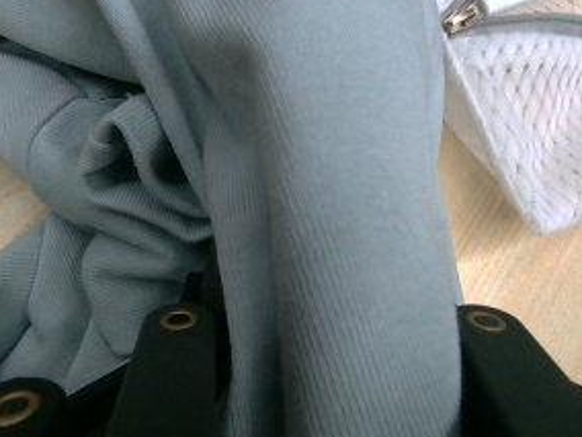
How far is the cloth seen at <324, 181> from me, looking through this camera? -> 6.5 centimetres.
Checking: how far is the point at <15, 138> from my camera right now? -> 9.4 centimetres.
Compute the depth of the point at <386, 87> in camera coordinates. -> 7.2 centimetres.
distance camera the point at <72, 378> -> 9.2 centimetres.
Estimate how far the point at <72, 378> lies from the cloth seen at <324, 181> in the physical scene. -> 7.0 centimetres.
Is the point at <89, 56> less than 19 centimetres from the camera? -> Yes.
